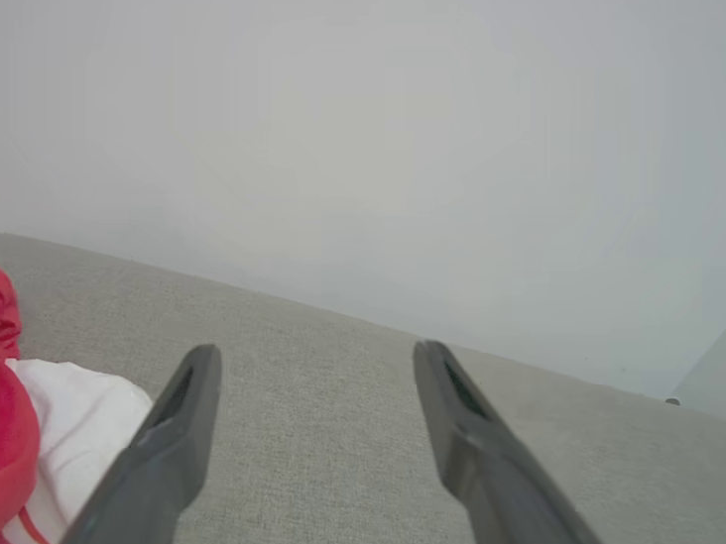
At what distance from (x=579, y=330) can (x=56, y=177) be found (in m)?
0.713

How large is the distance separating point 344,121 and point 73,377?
15.27 inches

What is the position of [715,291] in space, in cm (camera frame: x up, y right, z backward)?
(-2.8, 49.7, -71.7)

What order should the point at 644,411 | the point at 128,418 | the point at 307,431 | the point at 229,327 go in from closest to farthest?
the point at 128,418 → the point at 307,431 → the point at 229,327 → the point at 644,411

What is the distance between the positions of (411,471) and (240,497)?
107 millimetres

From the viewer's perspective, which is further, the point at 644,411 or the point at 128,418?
the point at 644,411

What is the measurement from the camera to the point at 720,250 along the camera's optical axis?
2.236 feet

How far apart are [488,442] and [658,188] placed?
66.1 centimetres

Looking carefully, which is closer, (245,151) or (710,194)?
(245,151)

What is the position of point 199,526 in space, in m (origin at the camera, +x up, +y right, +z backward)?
(-0.124, -0.079, -0.226)

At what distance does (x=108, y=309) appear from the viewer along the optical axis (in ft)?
1.168

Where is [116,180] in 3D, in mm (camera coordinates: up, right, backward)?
(105, -281, -535)

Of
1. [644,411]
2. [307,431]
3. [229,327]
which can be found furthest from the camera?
[644,411]

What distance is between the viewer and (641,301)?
71.0 cm

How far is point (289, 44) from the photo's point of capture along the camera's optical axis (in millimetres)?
494

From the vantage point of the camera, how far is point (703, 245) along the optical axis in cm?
67.5

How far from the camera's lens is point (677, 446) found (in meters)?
0.423

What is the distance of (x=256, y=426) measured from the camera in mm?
292

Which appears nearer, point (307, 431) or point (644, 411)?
point (307, 431)

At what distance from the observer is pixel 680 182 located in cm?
62.5

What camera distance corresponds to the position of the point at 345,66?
51.2 cm

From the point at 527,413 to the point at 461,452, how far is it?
1.127 feet

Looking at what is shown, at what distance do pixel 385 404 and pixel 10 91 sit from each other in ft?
1.624
